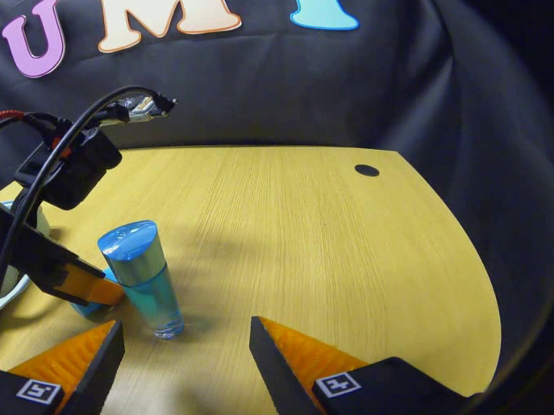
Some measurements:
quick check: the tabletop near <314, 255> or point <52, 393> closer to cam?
point <52, 393>
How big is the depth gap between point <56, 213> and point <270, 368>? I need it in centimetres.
26.2 cm
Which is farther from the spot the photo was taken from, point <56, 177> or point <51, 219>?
point <51, 219>
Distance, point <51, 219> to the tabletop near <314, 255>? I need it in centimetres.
47.5 cm
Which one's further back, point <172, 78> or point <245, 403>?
point <172, 78>
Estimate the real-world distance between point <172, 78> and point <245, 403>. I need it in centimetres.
70.5 cm
